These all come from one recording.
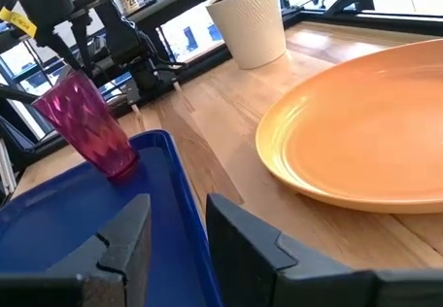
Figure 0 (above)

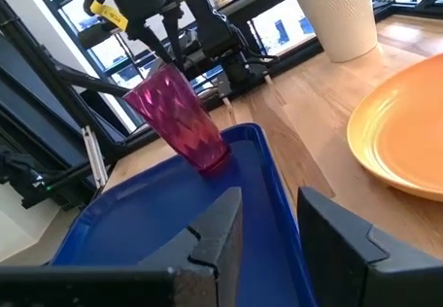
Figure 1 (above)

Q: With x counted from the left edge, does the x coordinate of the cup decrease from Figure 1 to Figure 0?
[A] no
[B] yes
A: B
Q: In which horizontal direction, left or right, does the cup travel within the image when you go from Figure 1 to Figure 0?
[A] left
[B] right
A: A
